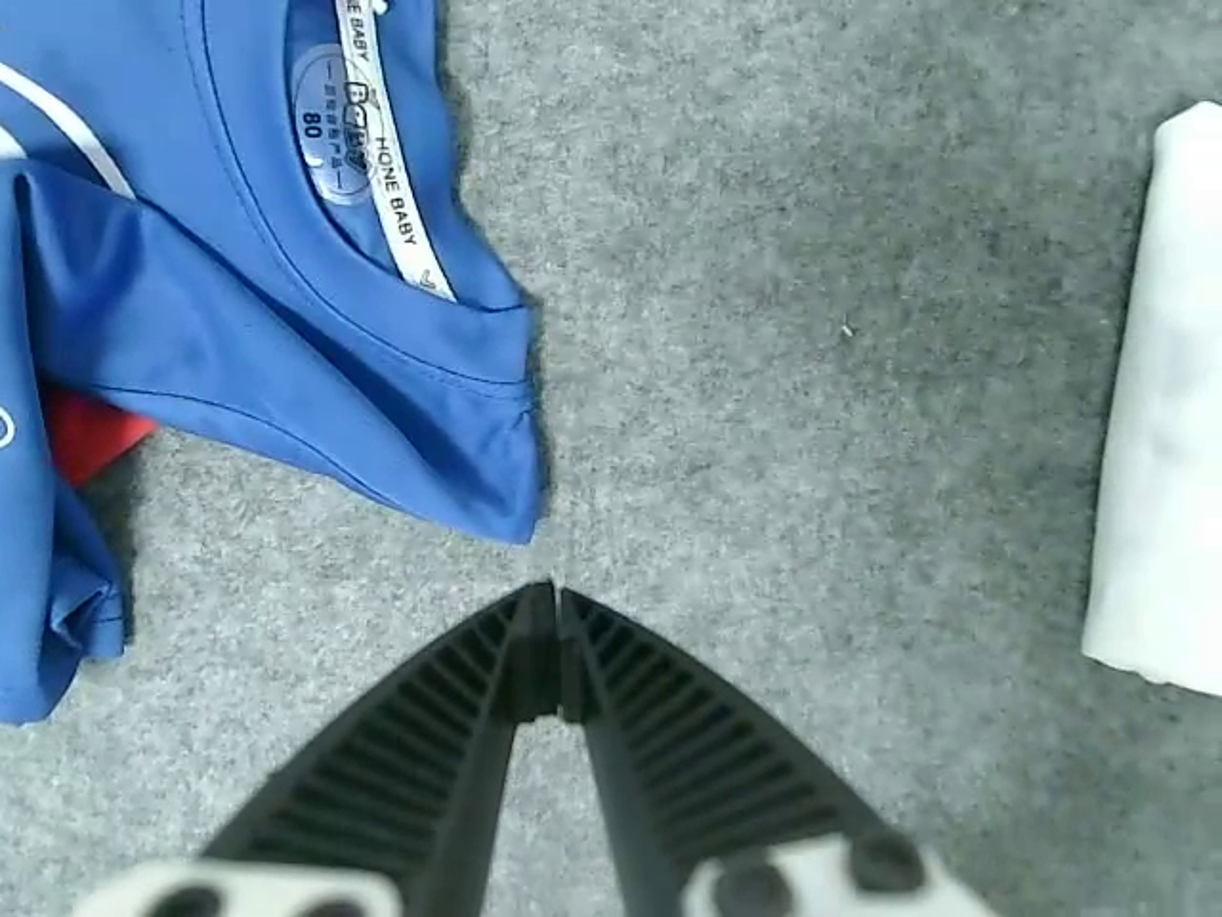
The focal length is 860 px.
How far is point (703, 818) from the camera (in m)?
0.09
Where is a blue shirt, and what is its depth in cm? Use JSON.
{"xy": [214, 230], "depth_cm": 22.6}
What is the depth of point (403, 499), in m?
0.23
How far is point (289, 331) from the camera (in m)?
0.23
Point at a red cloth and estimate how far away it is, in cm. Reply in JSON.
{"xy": [90, 430], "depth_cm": 24.3}
